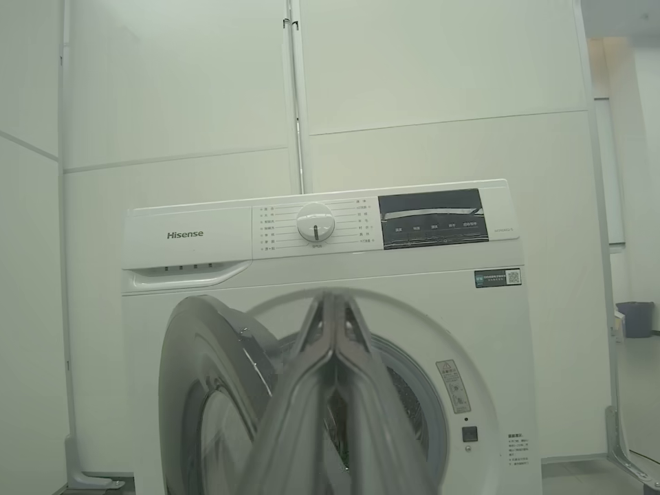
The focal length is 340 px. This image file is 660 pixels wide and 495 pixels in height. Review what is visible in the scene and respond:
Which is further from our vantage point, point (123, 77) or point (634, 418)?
point (634, 418)

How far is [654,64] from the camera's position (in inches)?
92.59

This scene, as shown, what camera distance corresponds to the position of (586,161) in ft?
3.162

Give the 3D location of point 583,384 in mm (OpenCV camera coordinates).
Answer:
(743, 404, 986)

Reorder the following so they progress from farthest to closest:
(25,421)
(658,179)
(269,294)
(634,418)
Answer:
(658,179) > (634,418) > (25,421) > (269,294)

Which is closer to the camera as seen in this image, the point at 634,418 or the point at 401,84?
the point at 401,84

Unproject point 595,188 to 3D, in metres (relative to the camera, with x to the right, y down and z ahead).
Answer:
(0.767, -0.170, 0.966)

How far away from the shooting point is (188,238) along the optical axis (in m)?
0.458

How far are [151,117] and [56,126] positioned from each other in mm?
317

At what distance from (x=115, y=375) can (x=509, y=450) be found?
1077 mm

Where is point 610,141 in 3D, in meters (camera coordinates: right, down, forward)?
(2.207, -0.837, 2.603)

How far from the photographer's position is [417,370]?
0.447 m

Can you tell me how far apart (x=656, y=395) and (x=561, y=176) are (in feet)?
4.351

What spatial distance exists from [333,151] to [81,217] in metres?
0.803

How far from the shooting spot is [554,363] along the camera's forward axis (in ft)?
3.239

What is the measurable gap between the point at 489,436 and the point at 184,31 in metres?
1.252

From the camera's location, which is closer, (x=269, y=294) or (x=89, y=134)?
(x=269, y=294)

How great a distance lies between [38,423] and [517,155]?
5.325 ft

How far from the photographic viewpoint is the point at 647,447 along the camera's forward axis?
1110 millimetres

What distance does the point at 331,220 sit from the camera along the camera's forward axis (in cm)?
45.4

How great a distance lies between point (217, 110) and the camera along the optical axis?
99.9cm

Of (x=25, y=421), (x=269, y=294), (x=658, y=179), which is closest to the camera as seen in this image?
(x=269, y=294)

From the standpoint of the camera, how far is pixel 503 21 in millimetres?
955
